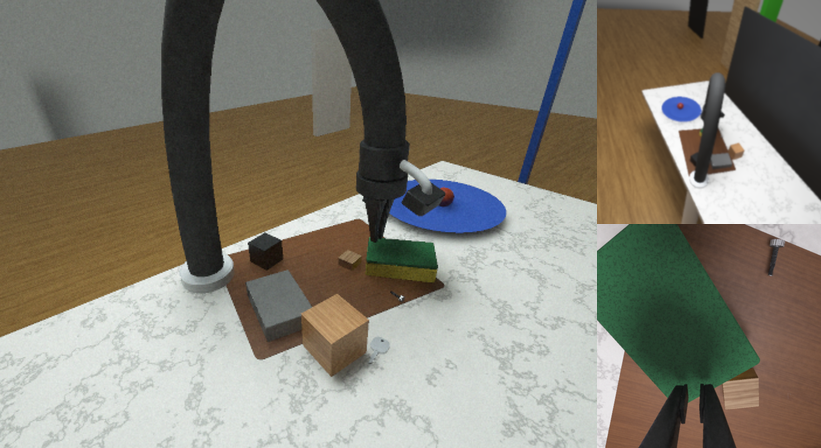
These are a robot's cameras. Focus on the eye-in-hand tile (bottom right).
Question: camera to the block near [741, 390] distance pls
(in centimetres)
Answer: About 14.6 cm.

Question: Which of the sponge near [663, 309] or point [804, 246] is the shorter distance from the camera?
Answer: I'd say the sponge near [663, 309].

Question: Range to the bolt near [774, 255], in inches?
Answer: Looks like 4.7 in.

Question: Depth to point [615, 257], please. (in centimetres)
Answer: Depth: 9.3 cm.

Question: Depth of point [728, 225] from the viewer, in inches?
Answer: It's roughly 4.7 in from the lens.

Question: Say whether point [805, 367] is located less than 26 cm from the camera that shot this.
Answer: Yes.

